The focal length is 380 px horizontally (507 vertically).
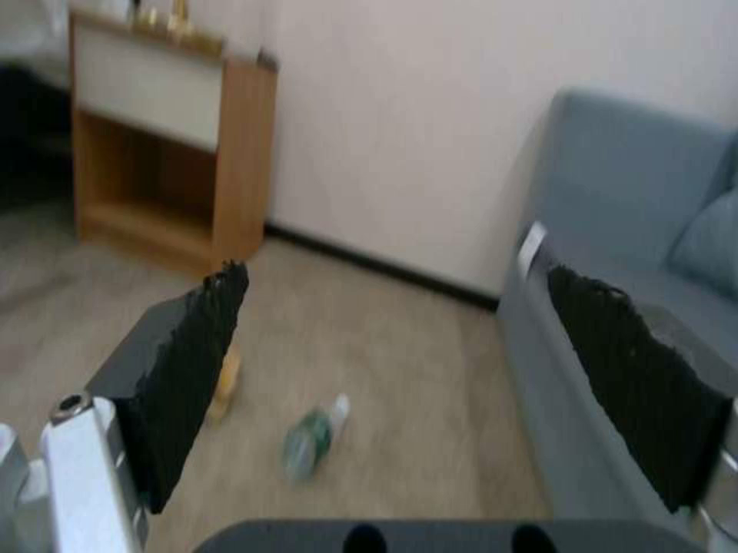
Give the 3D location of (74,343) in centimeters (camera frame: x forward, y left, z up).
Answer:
(70.8, 56.5, -9.5)

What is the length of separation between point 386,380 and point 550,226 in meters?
0.591

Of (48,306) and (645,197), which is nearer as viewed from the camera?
(48,306)

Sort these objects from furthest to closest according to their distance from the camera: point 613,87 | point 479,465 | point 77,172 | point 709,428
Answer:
point 613,87 > point 77,172 > point 479,465 > point 709,428

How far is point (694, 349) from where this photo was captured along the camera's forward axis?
0.080 meters

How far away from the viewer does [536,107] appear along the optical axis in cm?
114.0

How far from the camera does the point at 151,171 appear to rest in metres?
1.201

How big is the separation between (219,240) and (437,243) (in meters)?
0.689

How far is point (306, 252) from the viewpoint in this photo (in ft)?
4.289

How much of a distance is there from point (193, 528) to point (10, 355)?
44.8cm

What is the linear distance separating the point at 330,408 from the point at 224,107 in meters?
0.583

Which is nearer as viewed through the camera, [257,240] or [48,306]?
[48,306]

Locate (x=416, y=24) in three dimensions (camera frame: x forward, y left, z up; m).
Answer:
(1.143, -0.145, 0.587)

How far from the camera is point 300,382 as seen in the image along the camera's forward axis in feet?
2.570

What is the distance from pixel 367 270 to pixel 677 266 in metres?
0.884

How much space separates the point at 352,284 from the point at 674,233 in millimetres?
898

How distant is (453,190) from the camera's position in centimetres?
122.6

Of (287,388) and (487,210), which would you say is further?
(487,210)

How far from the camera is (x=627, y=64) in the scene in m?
1.081

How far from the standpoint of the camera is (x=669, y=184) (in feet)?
3.186

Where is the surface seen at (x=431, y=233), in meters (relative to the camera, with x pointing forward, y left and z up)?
(1.264, -0.211, 0.114)

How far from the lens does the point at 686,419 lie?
74 mm

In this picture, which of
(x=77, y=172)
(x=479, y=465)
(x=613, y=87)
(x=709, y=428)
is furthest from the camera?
(x=613, y=87)
